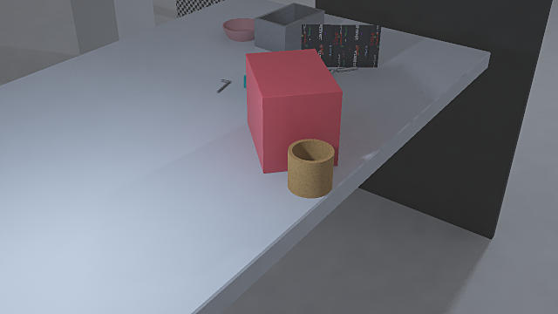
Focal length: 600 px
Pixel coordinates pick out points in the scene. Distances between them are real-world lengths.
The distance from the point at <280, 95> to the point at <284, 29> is 35.0 centimetres.
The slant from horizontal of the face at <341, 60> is 90 degrees.
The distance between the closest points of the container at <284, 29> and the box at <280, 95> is 21.4 centimetres.
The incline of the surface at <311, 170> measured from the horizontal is 90 degrees.
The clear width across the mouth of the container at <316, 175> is 4.1 centimetres.
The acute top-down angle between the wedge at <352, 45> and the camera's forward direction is 89 degrees.
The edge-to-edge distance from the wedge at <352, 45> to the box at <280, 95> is 16.7 centimetres.
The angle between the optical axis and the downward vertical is 58 degrees.
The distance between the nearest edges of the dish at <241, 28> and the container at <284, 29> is 1.1 centimetres.
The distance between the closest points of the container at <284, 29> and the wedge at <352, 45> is 3.8 centimetres.
